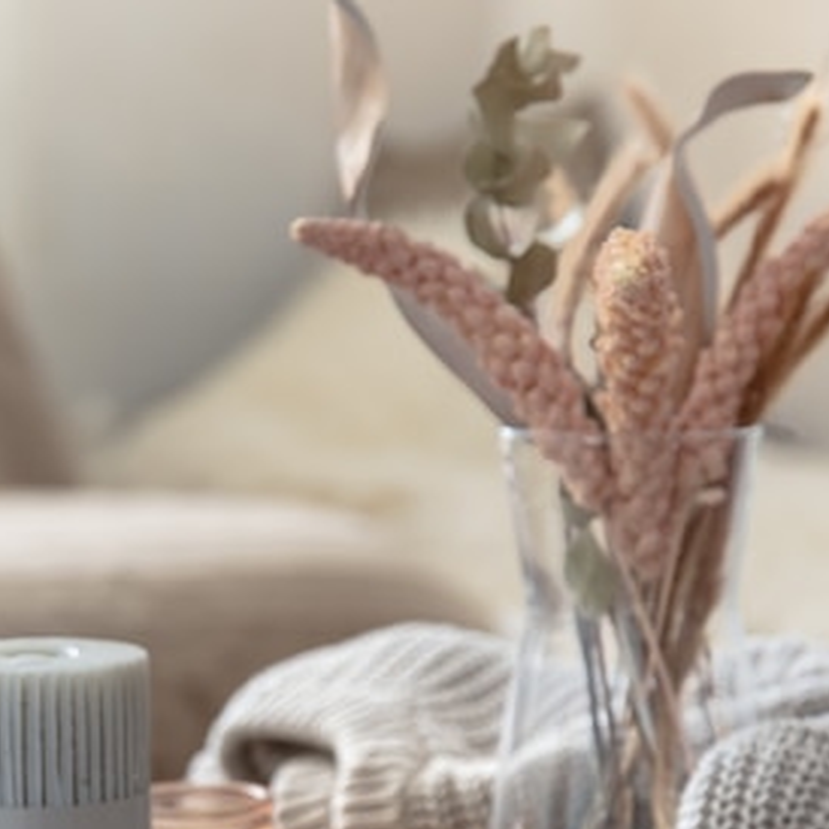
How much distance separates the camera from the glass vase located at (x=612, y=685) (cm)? About 138.1 cm
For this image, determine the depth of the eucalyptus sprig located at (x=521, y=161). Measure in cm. About 139.4 cm
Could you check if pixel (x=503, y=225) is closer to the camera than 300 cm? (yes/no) Yes
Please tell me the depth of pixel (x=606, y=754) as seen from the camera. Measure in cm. About 138.6 cm
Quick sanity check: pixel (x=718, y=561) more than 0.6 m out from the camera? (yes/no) Yes
